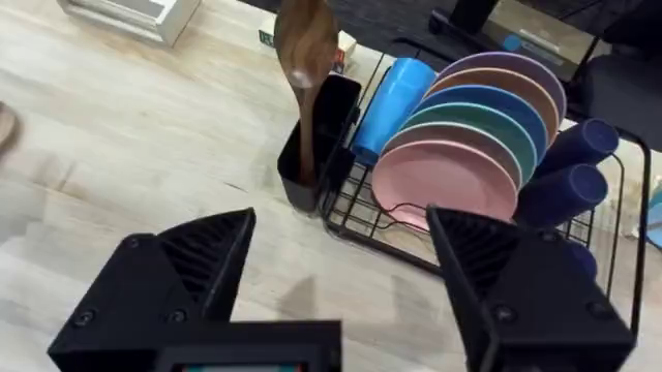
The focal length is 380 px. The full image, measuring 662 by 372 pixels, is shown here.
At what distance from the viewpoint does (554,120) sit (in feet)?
1.50

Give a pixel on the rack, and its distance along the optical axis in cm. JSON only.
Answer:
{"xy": [414, 243], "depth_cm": 53.6}

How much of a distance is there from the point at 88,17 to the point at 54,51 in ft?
0.25

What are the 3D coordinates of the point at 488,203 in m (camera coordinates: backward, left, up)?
(-0.473, -0.191, -0.028)

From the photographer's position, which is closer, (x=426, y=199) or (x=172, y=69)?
(x=426, y=199)

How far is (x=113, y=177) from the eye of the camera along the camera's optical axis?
0.52 metres

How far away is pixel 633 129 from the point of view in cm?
117.5

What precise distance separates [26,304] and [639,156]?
3.015 feet

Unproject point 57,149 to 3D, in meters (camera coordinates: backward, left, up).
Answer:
(-0.525, 0.386, 0.043)

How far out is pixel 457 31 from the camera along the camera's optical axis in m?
1.72

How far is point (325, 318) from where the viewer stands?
486 mm

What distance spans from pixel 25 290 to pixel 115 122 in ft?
0.80

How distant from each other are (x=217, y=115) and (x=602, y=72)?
1289 millimetres

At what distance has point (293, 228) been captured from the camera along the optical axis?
523mm

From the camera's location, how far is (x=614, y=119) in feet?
3.88

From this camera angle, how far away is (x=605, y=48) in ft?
5.76

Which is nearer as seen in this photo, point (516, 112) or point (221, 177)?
point (516, 112)

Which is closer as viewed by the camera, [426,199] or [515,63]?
[515,63]

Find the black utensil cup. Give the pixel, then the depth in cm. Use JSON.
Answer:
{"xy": [321, 134], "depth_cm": 51.6}
